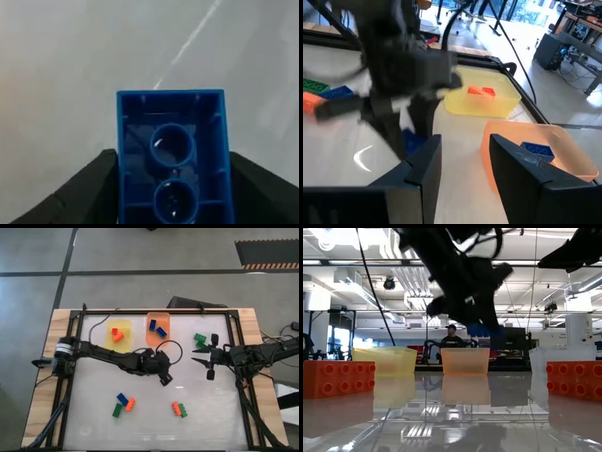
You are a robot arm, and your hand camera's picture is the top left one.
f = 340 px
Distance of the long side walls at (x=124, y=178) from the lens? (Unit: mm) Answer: Around 92 millimetres.
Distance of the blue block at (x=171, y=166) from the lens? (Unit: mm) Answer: Around 91 millimetres.
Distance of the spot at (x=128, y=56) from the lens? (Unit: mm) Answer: Around 212 millimetres.
